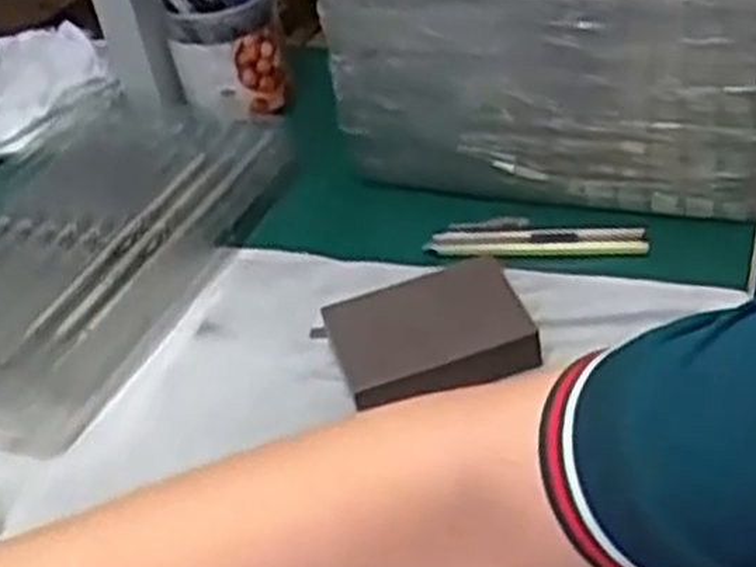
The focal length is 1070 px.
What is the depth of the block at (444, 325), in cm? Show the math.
Edge pixels: (339, 368), (525, 307)
Actual size ≈ 10.3 cm
Size in the image = √((525 − 339)² + (368 − 307)²) = 196 px
Depth = focal length × actual size ÷ size in the image = 1070 × 10.3 ÷ 196 = 56.2 cm
